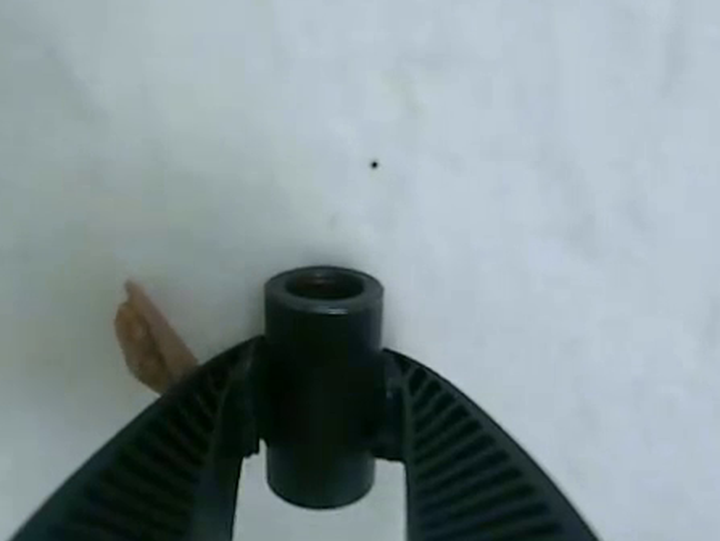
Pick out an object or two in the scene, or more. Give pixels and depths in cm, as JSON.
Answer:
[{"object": "upright black sleeve", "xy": [322, 359], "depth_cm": 10.6}]

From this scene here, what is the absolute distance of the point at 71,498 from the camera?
9.0 centimetres

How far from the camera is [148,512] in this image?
89 mm

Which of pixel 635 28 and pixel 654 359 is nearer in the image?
pixel 635 28

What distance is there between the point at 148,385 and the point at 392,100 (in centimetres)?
6.1

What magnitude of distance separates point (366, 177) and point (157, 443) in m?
0.048

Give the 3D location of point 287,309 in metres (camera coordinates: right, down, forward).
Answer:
(-0.010, 0.006, 0.104)

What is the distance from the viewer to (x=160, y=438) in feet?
0.328

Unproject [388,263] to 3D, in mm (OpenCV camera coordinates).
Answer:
(5, -1, 113)

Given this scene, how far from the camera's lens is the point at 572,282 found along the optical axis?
11.5cm

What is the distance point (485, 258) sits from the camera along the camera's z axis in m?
0.113

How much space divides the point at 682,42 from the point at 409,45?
0.121 feet

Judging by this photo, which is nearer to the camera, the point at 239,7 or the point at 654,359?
the point at 239,7

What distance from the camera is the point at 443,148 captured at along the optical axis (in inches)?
4.17

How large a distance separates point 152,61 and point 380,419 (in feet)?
0.207

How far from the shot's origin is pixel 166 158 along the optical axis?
107 mm

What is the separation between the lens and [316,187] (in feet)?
0.356
